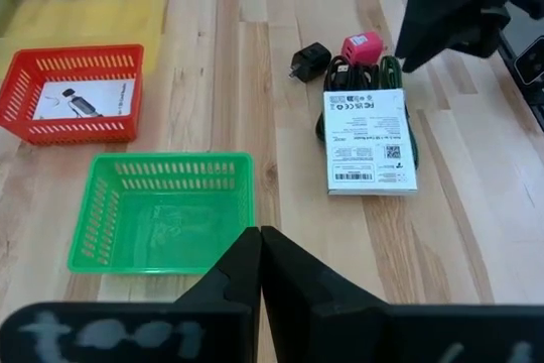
[INFO] the red basket @ <86, 64> gripper-relative location (cm; use signs: + is right and down and forward): (-18.9, -5.9, +32.0)
[INFO] left/right shift for the green bin @ <166, 215> (cm; count right as positive): -8.0
[INFO] depth to the green bin @ <166, 215> (cm): 34.0
